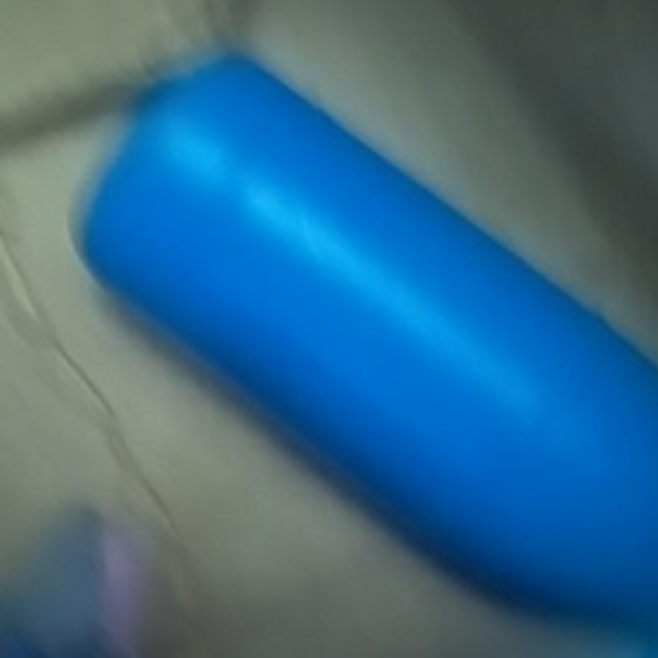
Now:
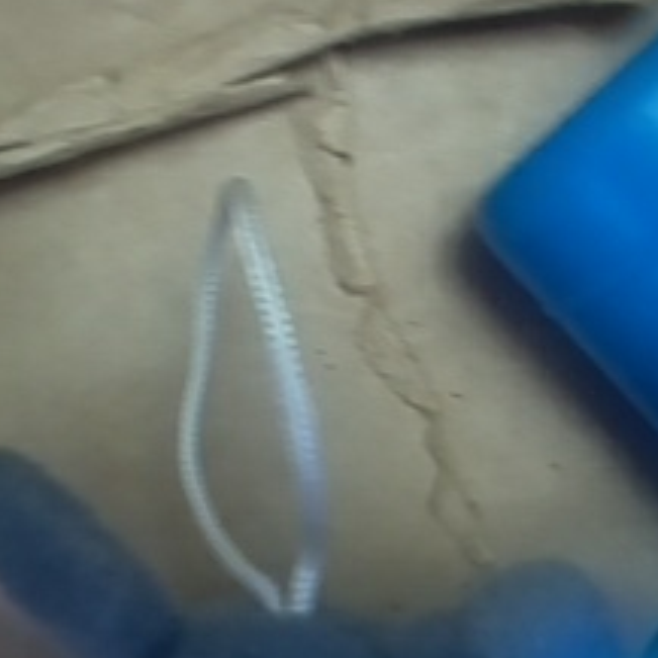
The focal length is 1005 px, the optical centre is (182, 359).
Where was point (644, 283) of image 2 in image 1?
[194, 300]
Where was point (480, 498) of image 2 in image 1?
[160, 494]
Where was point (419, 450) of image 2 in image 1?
[104, 461]
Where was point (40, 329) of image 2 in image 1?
out of view
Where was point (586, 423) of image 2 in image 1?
[238, 418]
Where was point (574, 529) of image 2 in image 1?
[242, 507]
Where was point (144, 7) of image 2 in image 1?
out of view
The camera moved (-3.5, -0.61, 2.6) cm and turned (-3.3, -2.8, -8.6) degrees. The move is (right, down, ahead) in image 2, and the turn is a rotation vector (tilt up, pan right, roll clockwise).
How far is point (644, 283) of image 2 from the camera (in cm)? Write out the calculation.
Same point in image 1: (194, 300)
Lens distortion: too large to triangulate
Estimated depth ≈ 9.4 cm
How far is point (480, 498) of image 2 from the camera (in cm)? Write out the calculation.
Same point in image 1: (160, 494)
Lens distortion: small
With the camera's turn undone = (160, 494) rotated by (3.3, 2.8, 8.6) degrees = (193, 435)
Shift in x = 193 − 480 = -287 px
Pixels from centre = 193 − 182 = 11 px
Depth = (focal length × move right − pixels from centre × move ahead) ÷ shift = (1005 × (-3.5) − 11 × 2.6) ÷ (-287) = (-3517.5 − 28.6) ÷ (-287) = -3546.1 ÷ (-287) = 12.4 cm
